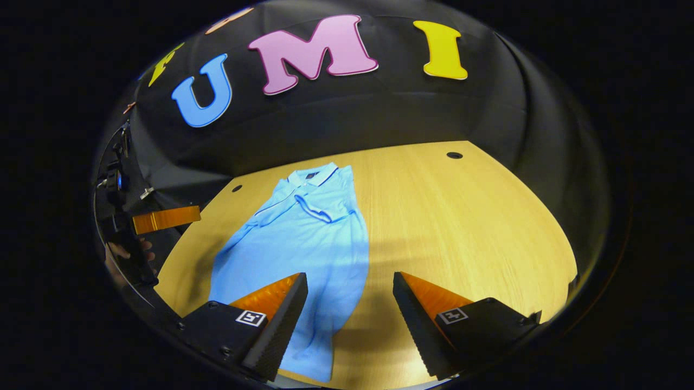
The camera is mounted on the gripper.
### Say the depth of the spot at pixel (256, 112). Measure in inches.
18.6 in

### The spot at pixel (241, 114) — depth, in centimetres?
46.2 cm

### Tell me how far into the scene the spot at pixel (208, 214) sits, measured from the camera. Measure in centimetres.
53.8 cm

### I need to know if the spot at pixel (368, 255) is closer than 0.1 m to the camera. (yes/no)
no

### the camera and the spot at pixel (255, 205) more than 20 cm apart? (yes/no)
yes

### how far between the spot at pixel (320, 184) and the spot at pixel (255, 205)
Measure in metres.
0.224 m

